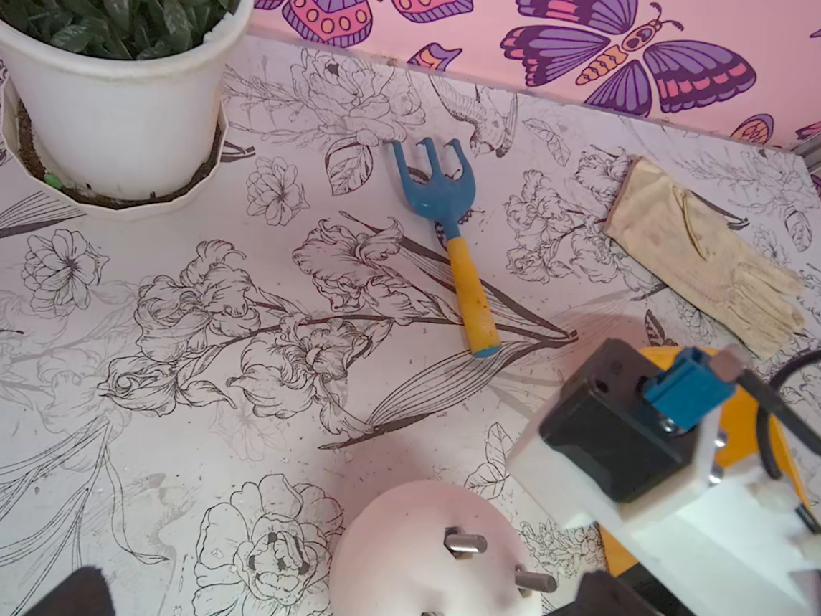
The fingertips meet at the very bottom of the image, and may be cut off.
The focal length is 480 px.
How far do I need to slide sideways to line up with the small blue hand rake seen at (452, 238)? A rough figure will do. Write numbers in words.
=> right by ninety-seven millimetres
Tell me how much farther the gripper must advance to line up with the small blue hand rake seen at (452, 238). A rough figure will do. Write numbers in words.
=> three hundred sixty-three millimetres
